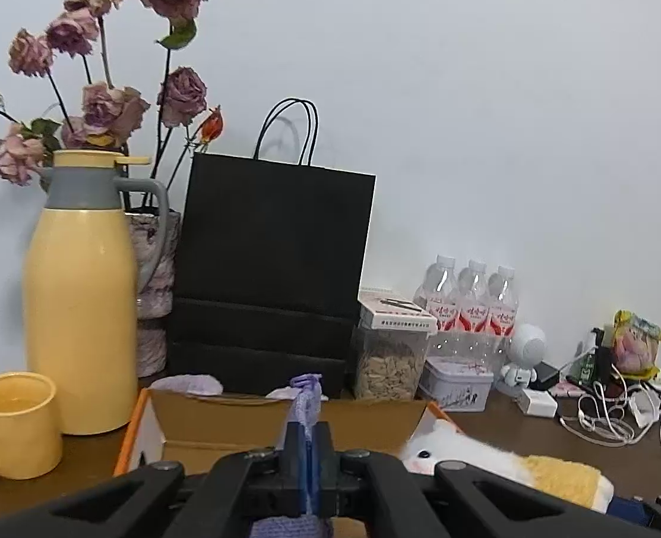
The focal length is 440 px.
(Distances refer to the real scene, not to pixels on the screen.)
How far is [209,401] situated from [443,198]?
507 millimetres

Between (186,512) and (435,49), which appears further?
(435,49)

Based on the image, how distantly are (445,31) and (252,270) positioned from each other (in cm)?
53.4

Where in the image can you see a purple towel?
(306, 417)

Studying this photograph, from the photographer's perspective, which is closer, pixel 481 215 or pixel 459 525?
pixel 459 525

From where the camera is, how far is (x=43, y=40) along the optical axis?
424mm

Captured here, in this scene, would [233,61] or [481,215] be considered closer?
[233,61]

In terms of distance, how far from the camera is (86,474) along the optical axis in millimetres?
354

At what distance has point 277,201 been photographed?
0.587 metres

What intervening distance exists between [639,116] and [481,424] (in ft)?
2.526

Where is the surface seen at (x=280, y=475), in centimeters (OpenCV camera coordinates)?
(-1.2, 5.0, 9.8)

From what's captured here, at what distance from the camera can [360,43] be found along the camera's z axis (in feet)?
2.180

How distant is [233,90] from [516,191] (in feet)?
1.695

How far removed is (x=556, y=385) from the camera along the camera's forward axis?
780 mm

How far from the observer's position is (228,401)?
1.447 ft

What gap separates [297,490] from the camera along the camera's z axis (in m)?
0.092

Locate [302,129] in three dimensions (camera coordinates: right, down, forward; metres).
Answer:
(-0.042, -0.223, 0.679)

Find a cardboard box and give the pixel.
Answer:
(211, 422)

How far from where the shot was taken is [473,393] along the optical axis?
2.134 feet
